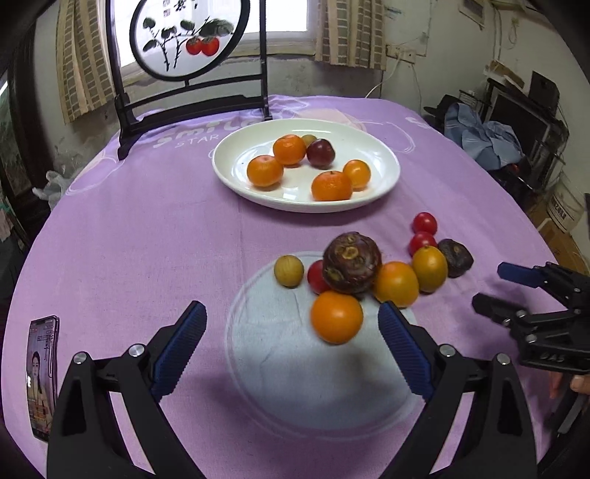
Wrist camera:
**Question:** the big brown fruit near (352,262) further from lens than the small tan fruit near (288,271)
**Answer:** no

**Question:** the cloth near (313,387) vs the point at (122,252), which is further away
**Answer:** the point at (122,252)

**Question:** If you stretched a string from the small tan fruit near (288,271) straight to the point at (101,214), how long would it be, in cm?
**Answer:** about 29.6 centimeters

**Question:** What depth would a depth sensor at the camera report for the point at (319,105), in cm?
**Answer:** about 48.6 centimeters

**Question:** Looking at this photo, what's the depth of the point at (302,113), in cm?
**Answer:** about 45.0 centimeters

